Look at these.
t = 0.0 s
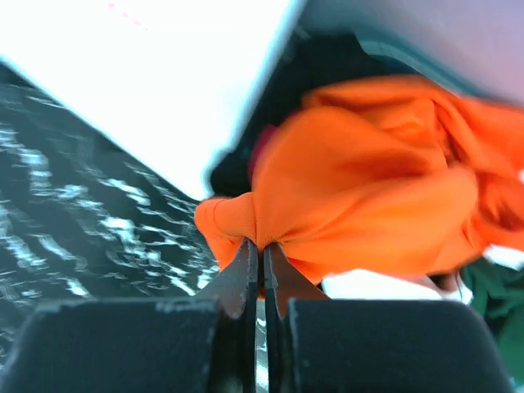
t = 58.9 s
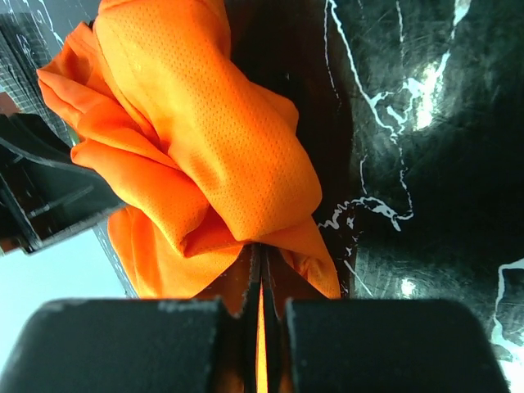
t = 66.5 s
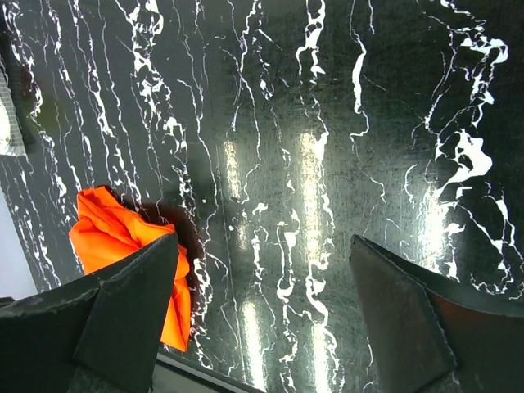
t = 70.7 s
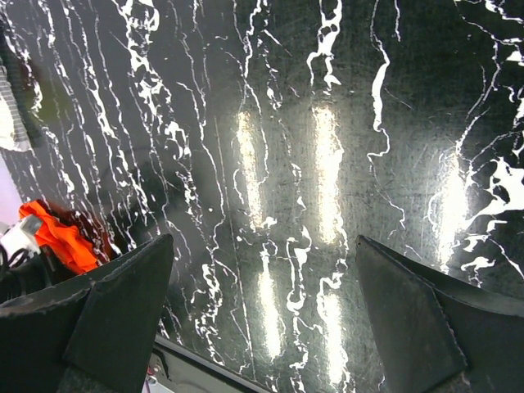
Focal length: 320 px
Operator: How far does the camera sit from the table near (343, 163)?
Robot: Around 27.4 centimeters.
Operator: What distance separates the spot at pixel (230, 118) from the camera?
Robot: That's 31.7 centimeters.
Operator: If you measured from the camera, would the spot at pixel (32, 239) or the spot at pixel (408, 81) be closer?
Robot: It's the spot at pixel (408, 81).
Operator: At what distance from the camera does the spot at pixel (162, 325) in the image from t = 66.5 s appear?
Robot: Maybe 12.6 centimeters.
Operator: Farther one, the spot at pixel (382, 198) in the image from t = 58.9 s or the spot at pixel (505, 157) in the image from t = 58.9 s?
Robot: That would be the spot at pixel (382, 198) in the image from t = 58.9 s.
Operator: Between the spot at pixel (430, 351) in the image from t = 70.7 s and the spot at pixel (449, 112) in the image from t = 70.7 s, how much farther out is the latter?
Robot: That's about 13.7 centimeters.
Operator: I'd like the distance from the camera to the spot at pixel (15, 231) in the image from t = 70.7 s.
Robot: Approximately 52.2 centimeters.
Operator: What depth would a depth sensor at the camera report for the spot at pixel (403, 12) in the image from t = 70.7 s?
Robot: Somewhere near 21.0 centimeters.
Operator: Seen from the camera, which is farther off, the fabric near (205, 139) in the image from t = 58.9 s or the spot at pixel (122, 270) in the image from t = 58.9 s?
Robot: The farther one is the spot at pixel (122, 270) in the image from t = 58.9 s.
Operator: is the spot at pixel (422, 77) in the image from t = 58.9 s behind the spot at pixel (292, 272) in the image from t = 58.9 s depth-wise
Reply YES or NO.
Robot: NO
